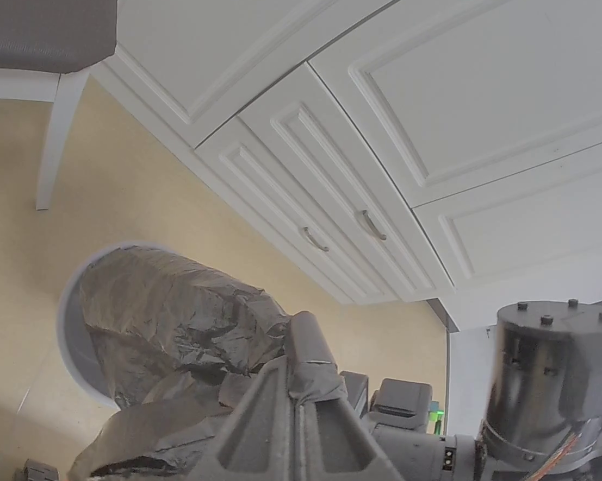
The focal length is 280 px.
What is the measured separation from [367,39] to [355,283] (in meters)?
0.737

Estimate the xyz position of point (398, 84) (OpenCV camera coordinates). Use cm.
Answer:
(16.7, -26.1, 42.1)

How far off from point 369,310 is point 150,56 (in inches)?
49.46

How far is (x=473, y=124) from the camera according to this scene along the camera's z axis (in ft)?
1.436

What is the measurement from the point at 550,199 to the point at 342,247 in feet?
1.771

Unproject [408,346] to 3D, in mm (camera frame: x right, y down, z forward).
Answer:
(621, 621, 1542)

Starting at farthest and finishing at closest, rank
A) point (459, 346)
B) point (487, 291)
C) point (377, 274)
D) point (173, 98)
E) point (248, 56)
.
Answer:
point (459, 346) > point (487, 291) > point (377, 274) > point (173, 98) > point (248, 56)

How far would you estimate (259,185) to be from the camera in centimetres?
69.3

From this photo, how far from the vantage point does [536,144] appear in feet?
1.388

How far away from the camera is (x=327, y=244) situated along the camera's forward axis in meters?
0.807

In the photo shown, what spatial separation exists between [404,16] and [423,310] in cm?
190.9

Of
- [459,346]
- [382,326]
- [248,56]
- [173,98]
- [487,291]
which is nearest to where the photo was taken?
[248,56]

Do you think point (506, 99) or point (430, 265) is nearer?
point (506, 99)

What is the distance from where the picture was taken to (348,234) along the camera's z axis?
0.738m

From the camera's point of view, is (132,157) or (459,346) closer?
(132,157)

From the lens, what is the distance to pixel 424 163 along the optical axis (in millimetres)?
530

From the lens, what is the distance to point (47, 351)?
0.380m

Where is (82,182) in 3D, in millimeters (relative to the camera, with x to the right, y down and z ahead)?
(-466, -119, 496)

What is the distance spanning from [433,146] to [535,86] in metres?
0.217

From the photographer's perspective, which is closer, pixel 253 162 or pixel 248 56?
pixel 248 56

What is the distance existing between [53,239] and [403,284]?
3.026 ft

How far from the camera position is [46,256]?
0.415 metres

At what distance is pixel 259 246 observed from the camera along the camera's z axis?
859 millimetres
